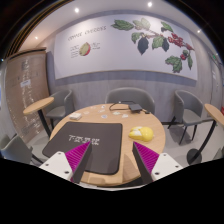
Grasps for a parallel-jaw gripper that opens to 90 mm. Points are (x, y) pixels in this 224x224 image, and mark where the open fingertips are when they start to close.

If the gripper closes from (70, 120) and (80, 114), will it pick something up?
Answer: Yes

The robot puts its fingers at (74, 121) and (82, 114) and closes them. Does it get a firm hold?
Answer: Yes

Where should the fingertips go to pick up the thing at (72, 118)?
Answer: [[74, 121], [81, 115]]

